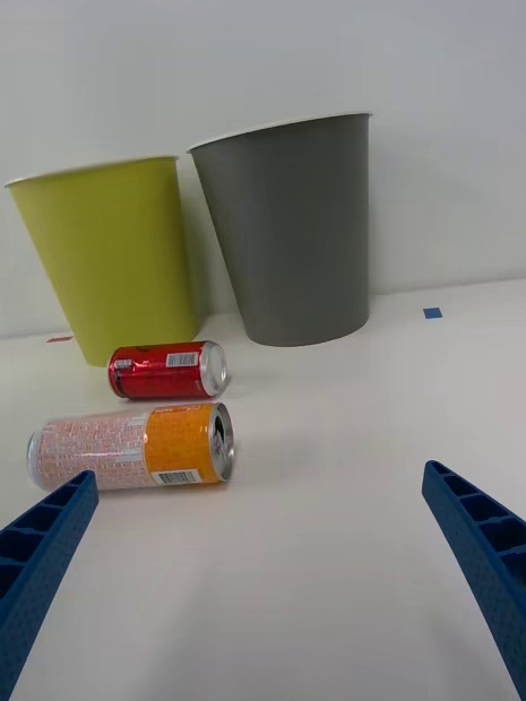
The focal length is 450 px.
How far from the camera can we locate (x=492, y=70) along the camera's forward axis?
51.4 centimetres

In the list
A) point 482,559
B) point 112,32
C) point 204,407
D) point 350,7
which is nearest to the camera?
point 482,559

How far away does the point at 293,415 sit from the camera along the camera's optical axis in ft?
1.204

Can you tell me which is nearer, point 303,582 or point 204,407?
point 303,582

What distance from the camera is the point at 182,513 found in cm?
27.7

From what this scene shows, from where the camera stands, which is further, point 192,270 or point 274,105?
point 192,270

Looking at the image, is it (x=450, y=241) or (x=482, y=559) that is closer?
(x=482, y=559)

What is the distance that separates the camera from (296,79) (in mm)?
542

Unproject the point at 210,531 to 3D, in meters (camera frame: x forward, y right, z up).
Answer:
(0.258, -0.030, -0.106)

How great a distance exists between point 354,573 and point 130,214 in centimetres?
41.3

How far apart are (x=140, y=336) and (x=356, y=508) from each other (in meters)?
0.364

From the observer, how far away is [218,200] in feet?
1.532

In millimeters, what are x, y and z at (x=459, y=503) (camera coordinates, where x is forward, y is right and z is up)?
(121, 54, -42)

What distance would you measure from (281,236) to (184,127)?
0.818 ft

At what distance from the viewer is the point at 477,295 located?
56.6 cm

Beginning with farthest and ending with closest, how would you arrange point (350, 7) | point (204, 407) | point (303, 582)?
point (350, 7) > point (204, 407) > point (303, 582)

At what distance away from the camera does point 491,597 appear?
9.8cm

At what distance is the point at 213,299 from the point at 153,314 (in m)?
0.157

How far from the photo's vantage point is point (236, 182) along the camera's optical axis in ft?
1.436

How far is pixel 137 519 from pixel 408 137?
53.3 cm

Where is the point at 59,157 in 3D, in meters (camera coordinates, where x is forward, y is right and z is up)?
(0.618, -0.287, 0.272)

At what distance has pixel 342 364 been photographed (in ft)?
1.453

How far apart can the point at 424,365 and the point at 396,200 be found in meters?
0.279
